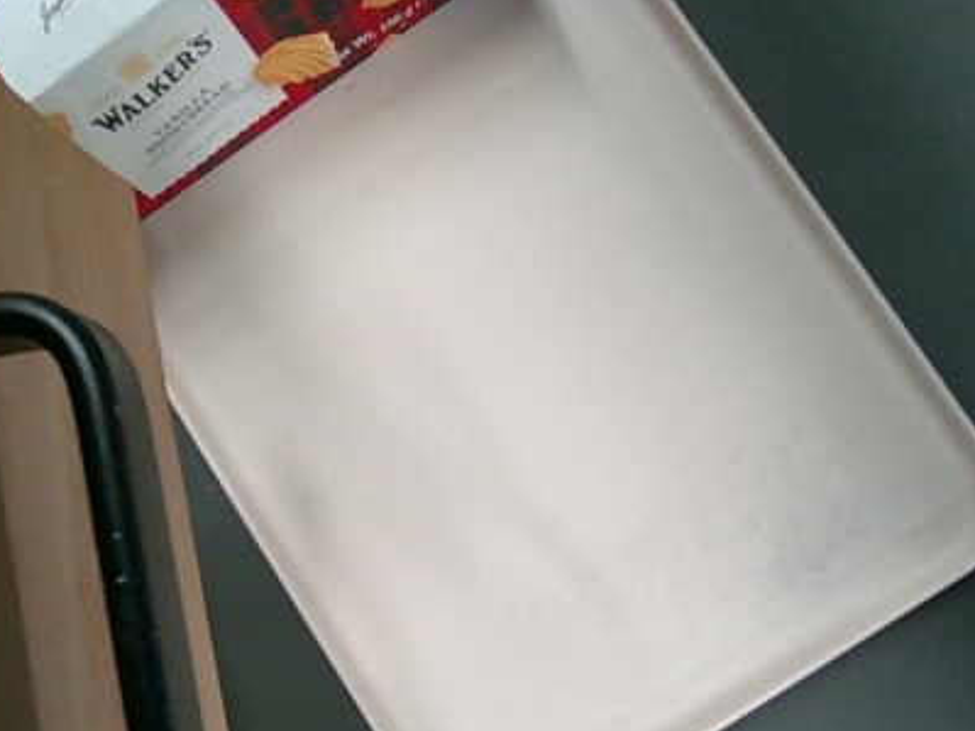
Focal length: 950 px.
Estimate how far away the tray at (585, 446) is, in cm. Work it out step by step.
Real size ≈ 31.5 cm
Edge pixels: (342, 84), (756, 705)
Size in the image = √((756 - 342)² + (705 - 84)²) = 746 px
Distance from the camera = focal length × real size / size in the image = 950 × 31.5 / 746 = 40.1 cm
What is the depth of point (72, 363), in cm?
14.2
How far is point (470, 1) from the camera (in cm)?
40.4
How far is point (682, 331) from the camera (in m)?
0.390
